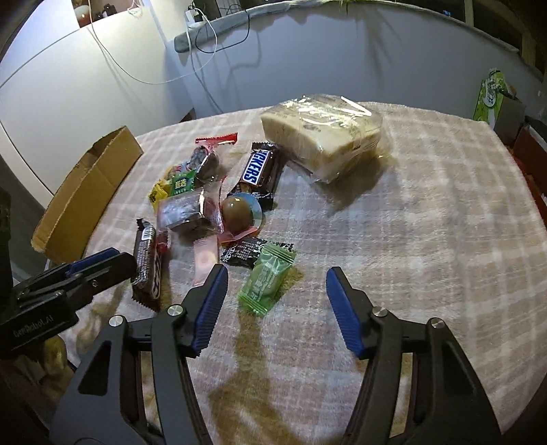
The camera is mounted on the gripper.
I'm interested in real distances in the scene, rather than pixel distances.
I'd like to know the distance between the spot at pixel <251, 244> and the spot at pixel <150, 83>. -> Estimated: 70.3 cm.
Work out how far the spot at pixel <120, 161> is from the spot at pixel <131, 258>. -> About 24.1 cm.
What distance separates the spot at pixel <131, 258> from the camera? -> The spot at pixel <131, 258> sits about 12.7 cm away.
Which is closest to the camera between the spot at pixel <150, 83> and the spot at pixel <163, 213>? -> The spot at pixel <163, 213> is the nearer one.
